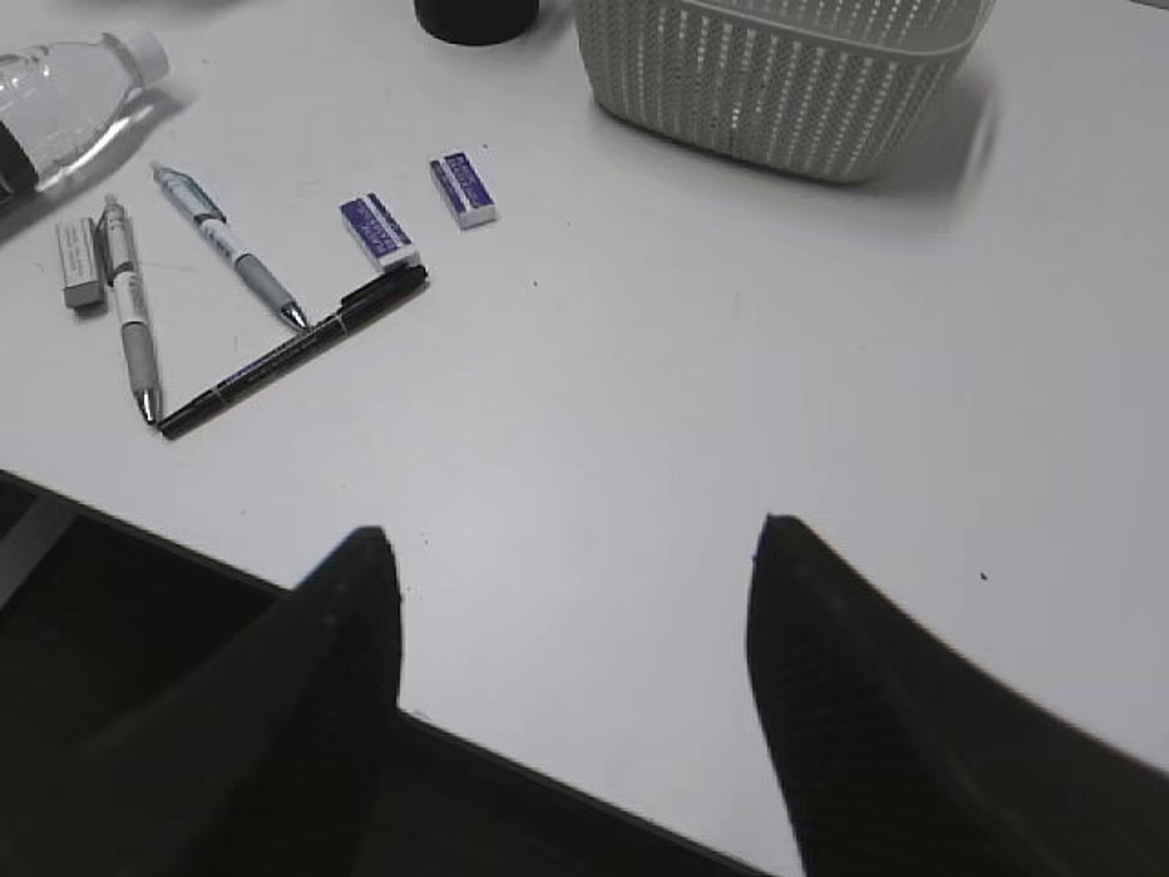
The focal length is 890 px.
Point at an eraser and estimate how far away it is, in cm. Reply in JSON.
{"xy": [461, 187], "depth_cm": 46.0}
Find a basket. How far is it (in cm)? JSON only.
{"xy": [797, 86], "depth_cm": 43.0}
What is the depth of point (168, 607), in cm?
111.5
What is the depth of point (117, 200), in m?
0.464
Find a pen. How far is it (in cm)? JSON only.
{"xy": [362, 306], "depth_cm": 41.9}
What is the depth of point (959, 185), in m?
0.484
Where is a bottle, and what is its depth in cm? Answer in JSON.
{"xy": [63, 90], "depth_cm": 47.4}
